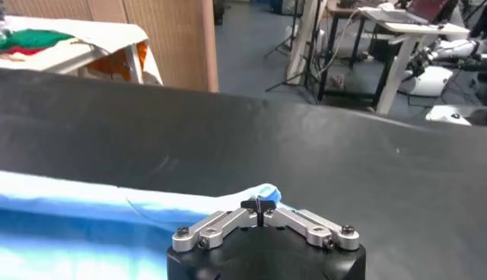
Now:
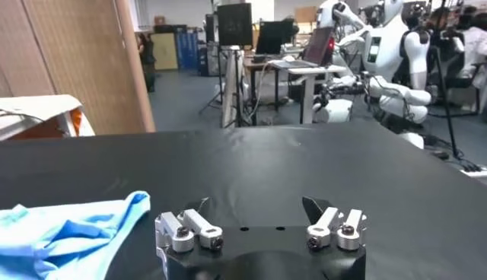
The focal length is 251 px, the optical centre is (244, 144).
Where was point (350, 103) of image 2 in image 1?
[450, 73]
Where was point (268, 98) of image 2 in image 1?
[344, 51]
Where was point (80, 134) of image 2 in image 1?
[144, 69]
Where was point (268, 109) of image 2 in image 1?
[341, 64]
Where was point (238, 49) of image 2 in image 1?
out of view
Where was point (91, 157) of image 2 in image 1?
[145, 116]
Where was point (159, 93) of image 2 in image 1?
[226, 28]
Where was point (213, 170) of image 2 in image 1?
[279, 168]
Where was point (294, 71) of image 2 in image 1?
[393, 27]
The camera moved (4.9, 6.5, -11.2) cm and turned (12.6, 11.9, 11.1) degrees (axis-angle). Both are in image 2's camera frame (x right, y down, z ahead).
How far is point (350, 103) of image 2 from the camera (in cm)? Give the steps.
In image 1: (450, 73)
Lens distortion: small
With the camera's turn undone = (450, 73) rotated by (-12.6, -11.9, -11.1) degrees = (359, 108)
Shift in x = 359 - 350 = 9 px, too small to triangulate
Depth by eye ~ 287.6 cm
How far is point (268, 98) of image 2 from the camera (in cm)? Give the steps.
In image 1: (344, 51)
Lens distortion: small
With the camera's turn undone = (344, 51) rotated by (-12.6, -11.9, -11.1) degrees = (271, 102)
Shift in y = 102 - 98 = 4 px, too small to triangulate
Depth by eye ~ 388.5 cm
